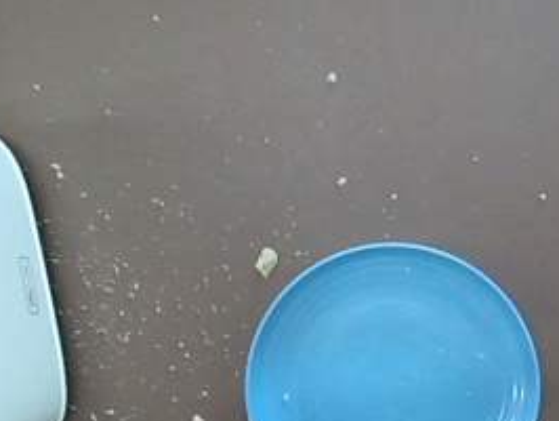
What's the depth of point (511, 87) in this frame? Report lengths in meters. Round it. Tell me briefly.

0.54 metres, roughly.

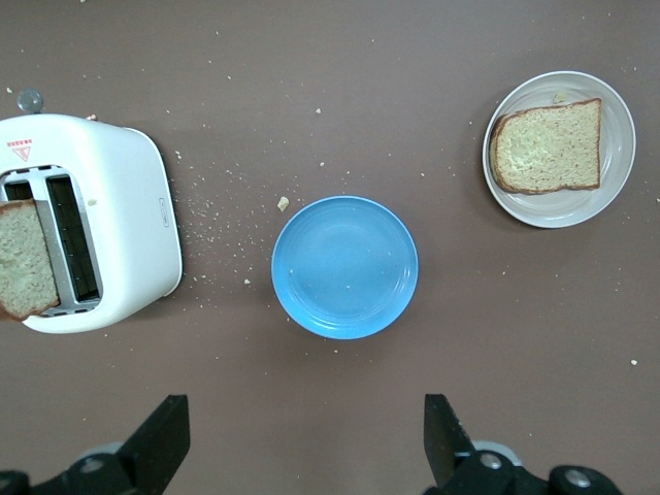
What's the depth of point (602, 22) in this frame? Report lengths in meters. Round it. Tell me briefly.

0.51 metres, roughly.

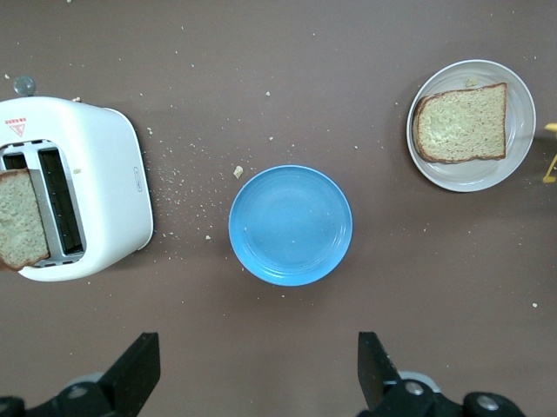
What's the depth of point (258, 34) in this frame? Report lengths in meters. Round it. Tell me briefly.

0.51 metres, roughly.

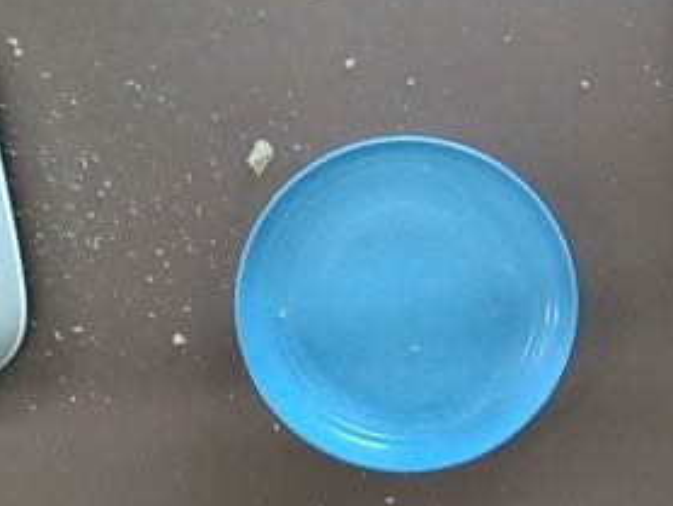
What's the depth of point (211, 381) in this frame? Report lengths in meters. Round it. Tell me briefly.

0.58 metres, roughly.

